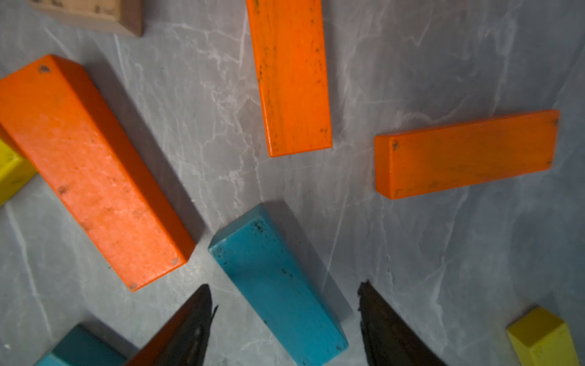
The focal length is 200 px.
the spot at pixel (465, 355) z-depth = 14.4cm.
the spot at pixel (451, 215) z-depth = 12.2cm.
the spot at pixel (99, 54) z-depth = 8.5cm.
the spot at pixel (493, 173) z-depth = 10.3cm.
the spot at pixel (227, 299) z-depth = 11.6cm.
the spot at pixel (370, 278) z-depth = 12.4cm.
